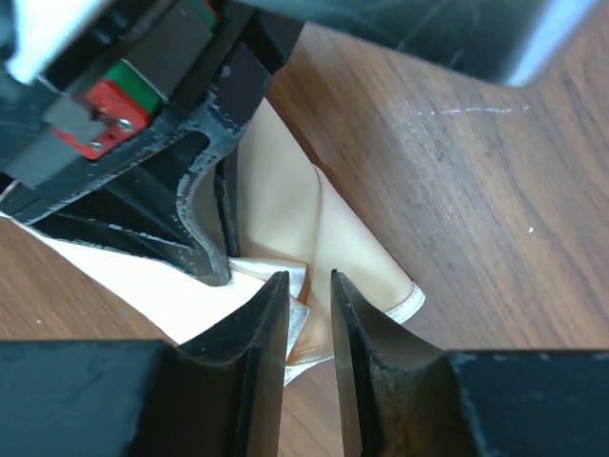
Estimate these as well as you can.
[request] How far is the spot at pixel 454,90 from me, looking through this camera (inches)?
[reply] Somewhere near 6.1 inches.
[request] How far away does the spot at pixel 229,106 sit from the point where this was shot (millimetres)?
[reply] It's 64 millimetres away.
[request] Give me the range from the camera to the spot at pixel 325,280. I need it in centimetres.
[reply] Around 17.6 centimetres.
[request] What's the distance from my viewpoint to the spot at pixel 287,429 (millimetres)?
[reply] It's roughly 209 millimetres from the lens.
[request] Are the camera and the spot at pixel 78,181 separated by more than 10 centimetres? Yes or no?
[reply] No.
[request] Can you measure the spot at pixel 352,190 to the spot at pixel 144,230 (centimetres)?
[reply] They're about 8.9 centimetres apart.
